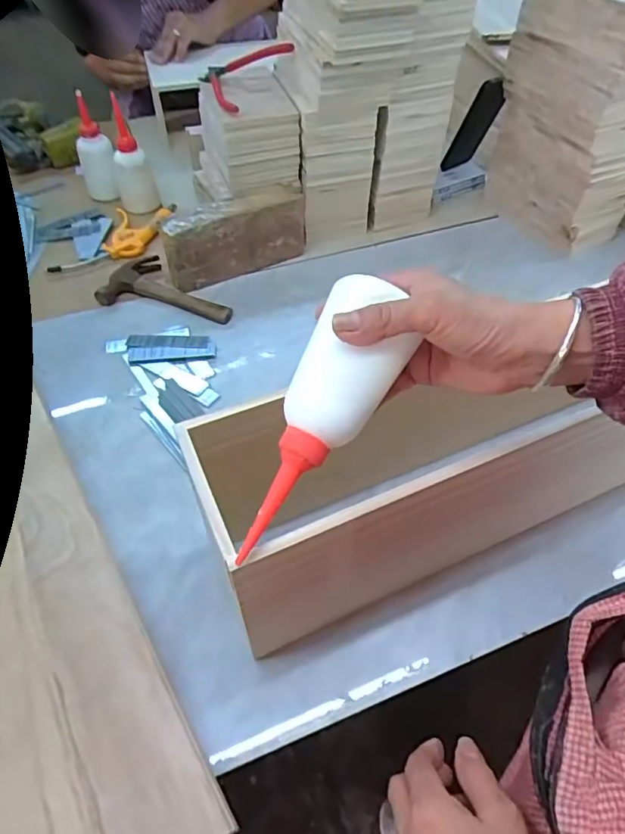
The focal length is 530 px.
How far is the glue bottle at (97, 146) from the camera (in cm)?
85.6
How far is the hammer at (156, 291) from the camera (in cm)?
75.9
